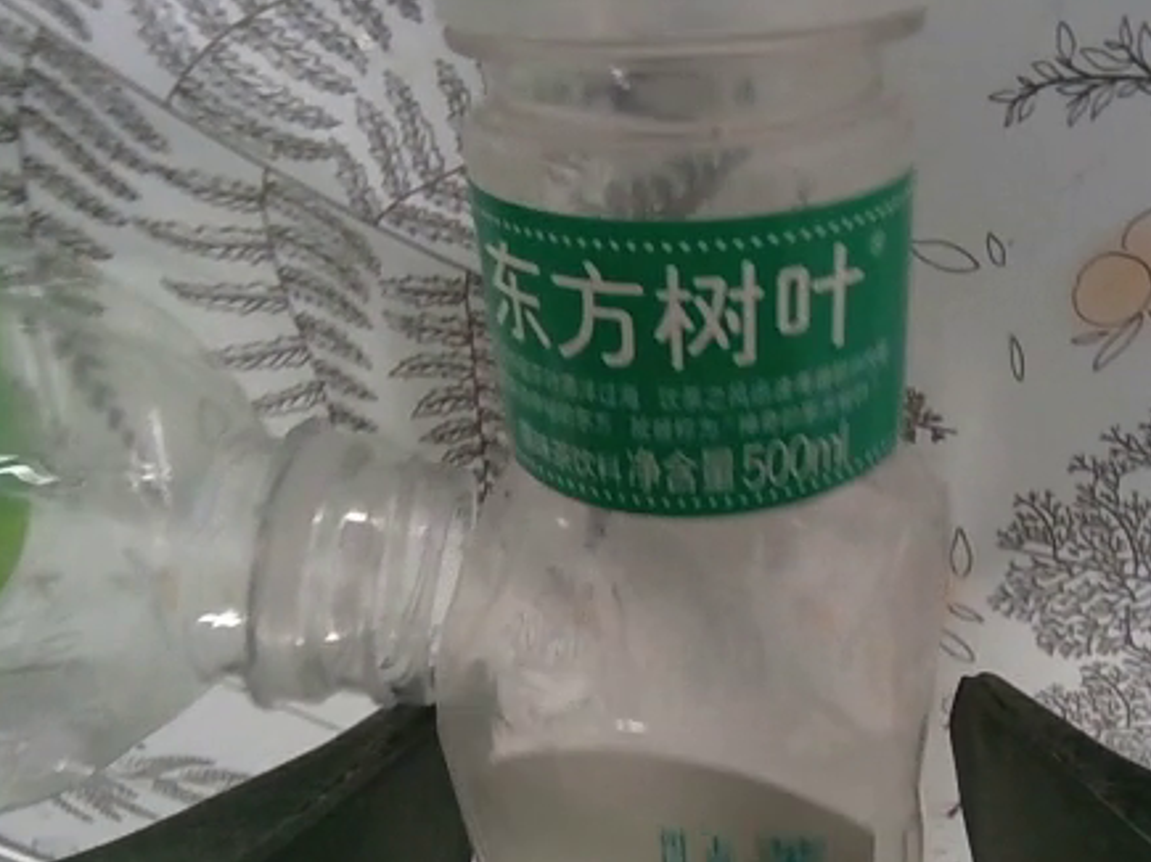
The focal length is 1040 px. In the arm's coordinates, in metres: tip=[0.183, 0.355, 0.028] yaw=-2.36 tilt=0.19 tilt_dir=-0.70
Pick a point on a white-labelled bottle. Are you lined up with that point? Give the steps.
White-labelled bottle: at (676, 799)
Going straight down, the gripper lands at: (720, 690)
Offset right in the image ~ -0.003 m
Offset up in the image ~ 0.027 m (measured in the arm's xy plane; from this camera angle, the point appears below the landing spot)
Image right, in the arm's axes = (cos(yaw), sin(yaw)) = (cos(-2.36), sin(-2.36)) = (-0.710, -0.704)
Image up, in the arm's axes = (-sin(yaw), cos(yaw)) = (0.704, -0.710)
Move = offset right * image right + offset up * image up = -0.003 * (-0.710, -0.704) + 0.027 * (0.704, -0.710) = (0.021, -0.017) m
Target = tip + move = (0.183, 0.355) + (0.021, -0.017) = (0.204, 0.338) m
Distance to move = sqrt(0.021**2 + (-0.017)**2) = 0.027 m
Lined up (within 0.02 m)? 0.027 >= 0.02, so no
